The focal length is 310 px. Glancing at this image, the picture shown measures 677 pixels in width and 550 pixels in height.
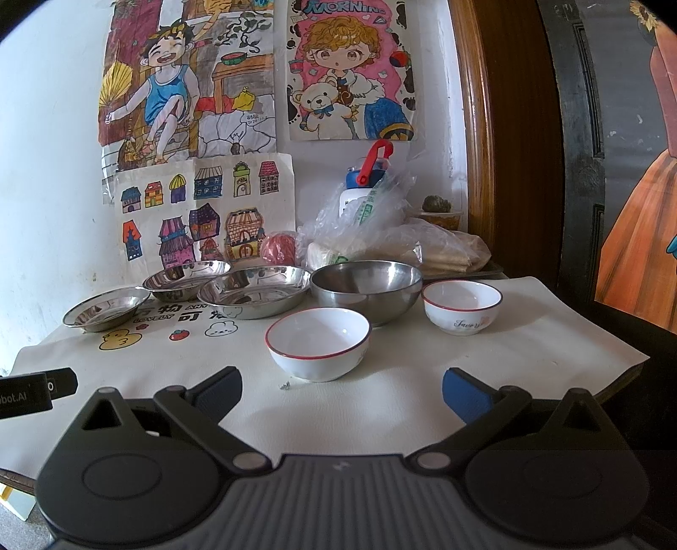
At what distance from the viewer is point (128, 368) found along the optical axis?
0.272 meters

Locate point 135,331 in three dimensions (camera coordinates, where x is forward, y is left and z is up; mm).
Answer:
(357, 284, -52)

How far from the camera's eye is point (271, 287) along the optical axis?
17.78 inches

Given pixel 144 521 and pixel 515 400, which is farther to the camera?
pixel 515 400

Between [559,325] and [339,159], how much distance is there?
49.1 centimetres

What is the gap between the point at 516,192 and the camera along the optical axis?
52.9cm

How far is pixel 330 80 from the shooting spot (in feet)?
1.716

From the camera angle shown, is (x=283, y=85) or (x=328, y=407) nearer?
(x=328, y=407)

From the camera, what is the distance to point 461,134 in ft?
1.887

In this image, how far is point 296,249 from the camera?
0.534 meters

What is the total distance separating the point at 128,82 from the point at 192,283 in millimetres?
459

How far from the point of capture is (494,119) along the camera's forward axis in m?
0.472

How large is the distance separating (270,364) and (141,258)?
0.466 meters

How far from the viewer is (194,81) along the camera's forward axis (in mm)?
459

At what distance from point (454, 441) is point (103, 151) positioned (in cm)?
72.8

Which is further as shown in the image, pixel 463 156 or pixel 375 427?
pixel 463 156

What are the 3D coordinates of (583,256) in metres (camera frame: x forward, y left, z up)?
(0.547, -0.546, 0.084)

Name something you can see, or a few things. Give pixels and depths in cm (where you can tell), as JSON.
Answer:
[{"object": "larger white bowl", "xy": [317, 342], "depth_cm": 28.5}, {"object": "small white bowl", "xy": [462, 306]}, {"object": "steel bowl", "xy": [367, 285]}]
